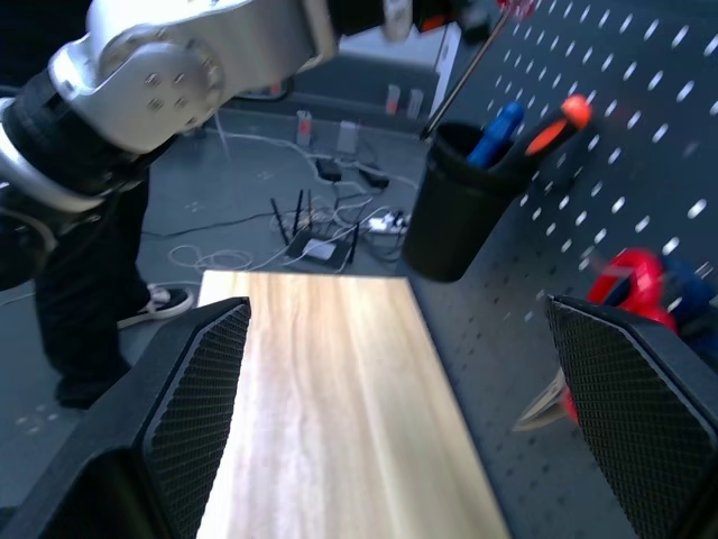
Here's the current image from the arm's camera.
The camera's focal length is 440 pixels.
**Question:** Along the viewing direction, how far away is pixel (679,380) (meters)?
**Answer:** Approximately 0.065 meters

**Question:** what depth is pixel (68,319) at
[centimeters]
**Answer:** Approximately 89.9 centimeters

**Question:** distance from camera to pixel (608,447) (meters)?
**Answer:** Approximately 0.081 meters

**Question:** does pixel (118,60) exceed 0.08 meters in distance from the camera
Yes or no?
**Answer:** Yes

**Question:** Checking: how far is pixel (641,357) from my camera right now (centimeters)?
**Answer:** Approximately 7.1 centimeters

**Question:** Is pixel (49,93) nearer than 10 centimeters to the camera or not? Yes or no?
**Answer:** No

